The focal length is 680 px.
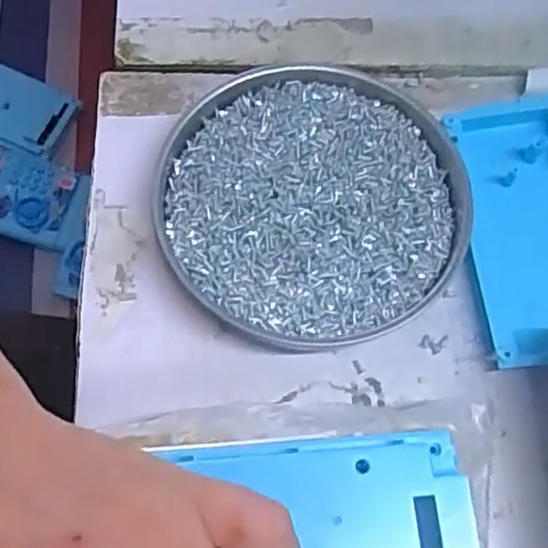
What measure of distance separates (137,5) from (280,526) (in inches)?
10.99

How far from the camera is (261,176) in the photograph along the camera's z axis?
310mm

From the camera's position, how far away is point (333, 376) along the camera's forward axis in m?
0.291

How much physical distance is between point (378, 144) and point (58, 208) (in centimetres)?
78.0

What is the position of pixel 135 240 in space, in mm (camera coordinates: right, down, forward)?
(-64, -15, 310)

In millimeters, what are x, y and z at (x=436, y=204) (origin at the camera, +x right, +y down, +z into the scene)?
(74, -32, 312)

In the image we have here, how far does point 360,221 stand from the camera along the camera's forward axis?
314mm

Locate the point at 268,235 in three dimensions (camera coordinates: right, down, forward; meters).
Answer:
(-0.002, -0.017, 0.306)

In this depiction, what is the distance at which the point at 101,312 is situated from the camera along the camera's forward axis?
11.63 inches

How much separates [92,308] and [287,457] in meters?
0.119

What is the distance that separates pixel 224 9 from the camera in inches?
13.92

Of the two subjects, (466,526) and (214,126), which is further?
(214,126)

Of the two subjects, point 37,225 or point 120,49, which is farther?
point 37,225

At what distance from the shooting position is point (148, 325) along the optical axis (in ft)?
0.969

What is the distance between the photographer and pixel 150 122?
33.3cm

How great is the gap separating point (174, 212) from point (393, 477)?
149mm

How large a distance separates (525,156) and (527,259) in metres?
0.051

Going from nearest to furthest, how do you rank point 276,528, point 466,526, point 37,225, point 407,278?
point 276,528
point 466,526
point 407,278
point 37,225

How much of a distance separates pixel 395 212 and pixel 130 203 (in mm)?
124

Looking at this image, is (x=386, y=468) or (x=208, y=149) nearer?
(x=386, y=468)

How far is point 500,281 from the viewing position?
0.314m

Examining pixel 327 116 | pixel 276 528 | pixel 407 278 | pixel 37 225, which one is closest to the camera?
pixel 276 528

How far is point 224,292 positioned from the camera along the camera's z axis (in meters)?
0.288
